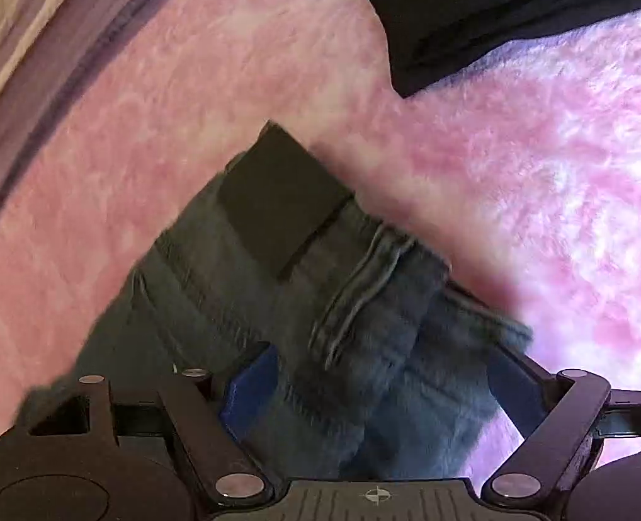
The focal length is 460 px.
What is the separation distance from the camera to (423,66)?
0.792 ft

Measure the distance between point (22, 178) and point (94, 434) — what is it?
70.9 centimetres

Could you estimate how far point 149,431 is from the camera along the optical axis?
8.6 centimetres

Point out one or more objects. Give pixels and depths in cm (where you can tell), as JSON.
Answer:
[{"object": "folded lilac quilt", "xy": [51, 9], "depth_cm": 47.4}, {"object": "jeans", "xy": [354, 299]}, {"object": "blanket", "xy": [266, 66], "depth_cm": 35.9}]

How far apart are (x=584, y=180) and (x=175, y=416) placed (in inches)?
7.69

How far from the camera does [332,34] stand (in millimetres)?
329

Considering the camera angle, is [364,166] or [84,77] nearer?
[364,166]

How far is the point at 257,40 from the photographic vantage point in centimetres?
38.2

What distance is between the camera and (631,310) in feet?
0.528

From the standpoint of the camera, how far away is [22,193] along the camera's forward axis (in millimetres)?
595

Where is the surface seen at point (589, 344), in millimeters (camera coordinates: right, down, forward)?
(107, 35, 167)

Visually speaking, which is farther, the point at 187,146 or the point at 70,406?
the point at 187,146

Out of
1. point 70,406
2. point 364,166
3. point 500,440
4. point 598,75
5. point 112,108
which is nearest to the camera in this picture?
point 70,406

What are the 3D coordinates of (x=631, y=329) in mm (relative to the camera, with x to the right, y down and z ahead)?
(123, 29, 159)

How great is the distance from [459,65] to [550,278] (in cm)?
12.4

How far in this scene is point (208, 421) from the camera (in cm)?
7.9

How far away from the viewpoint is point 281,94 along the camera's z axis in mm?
333

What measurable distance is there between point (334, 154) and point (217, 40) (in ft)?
0.765
